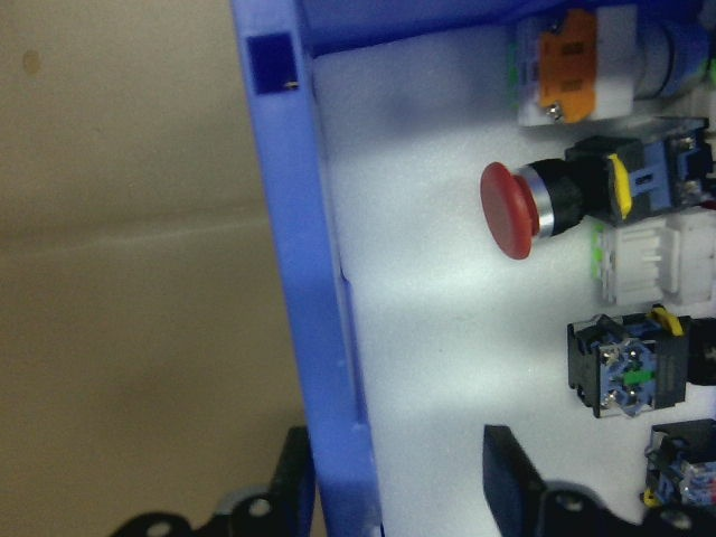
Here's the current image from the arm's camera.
In this photo, does pixel (388, 65) lie less than 40 centimeters from the point the shot was taken from? Answer yes or no.
Yes.

Could you work out the distance between pixel (442, 87) and pixel (12, 303)?
22.4 centimeters.

Tell me the distance between the camera and pixel (175, 111).
23.1 centimeters.

Give the depth of pixel (68, 166) relative to the camera.
23.5 centimeters.

does the camera sit more than 11 centimeters from pixel (625, 99)
Answer yes or no.
Yes.

